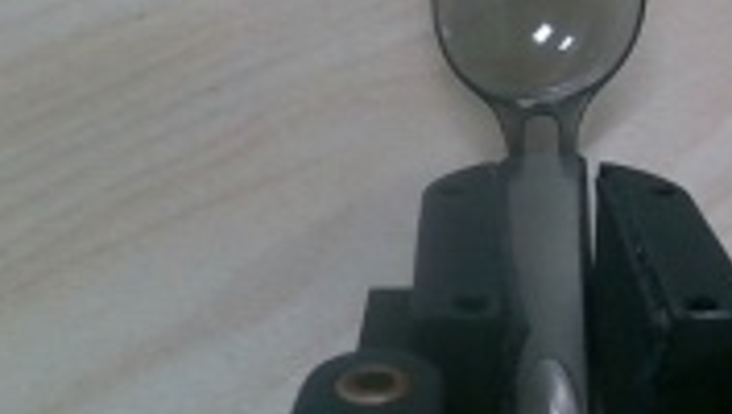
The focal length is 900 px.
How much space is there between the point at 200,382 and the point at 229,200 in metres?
0.024

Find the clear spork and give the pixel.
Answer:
(539, 2)

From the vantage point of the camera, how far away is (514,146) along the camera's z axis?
10.2 centimetres

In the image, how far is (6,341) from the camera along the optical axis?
11.1cm

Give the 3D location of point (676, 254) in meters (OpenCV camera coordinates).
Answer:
(0.028, 0.004, 0.078)

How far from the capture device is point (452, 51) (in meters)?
0.112

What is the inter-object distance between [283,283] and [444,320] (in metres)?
0.043

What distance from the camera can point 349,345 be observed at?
11.1cm

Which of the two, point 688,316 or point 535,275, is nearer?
point 688,316

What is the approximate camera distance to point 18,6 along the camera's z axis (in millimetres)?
135

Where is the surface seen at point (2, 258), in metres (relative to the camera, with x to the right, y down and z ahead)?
(-0.045, 0.006, 0.116)

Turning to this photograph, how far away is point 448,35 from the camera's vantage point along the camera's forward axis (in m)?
0.114

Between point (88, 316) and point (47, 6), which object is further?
point (47, 6)

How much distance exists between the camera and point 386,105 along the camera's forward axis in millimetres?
126

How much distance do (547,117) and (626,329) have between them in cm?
3.3

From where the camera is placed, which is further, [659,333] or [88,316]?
[88,316]

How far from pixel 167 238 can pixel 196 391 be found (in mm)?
21

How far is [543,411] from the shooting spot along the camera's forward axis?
84 millimetres
